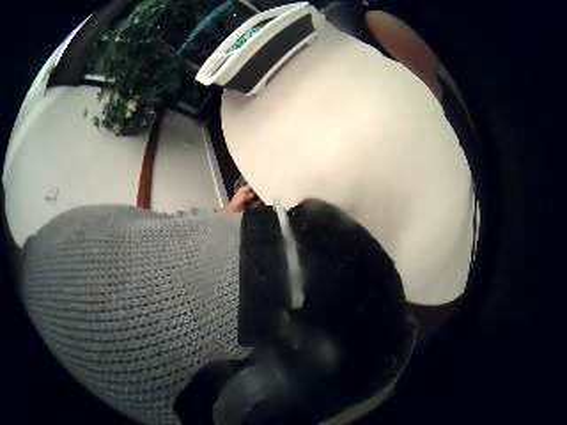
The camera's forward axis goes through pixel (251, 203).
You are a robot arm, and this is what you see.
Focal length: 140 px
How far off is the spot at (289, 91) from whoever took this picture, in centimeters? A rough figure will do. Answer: 23
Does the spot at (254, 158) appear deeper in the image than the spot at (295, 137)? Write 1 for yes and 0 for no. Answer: 1
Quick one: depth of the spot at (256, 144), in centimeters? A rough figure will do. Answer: 29
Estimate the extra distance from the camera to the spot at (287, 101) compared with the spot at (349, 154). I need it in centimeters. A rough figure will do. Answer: 8
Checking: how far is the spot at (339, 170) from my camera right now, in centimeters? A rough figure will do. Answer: 17
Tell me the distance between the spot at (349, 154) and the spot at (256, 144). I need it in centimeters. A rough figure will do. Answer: 19
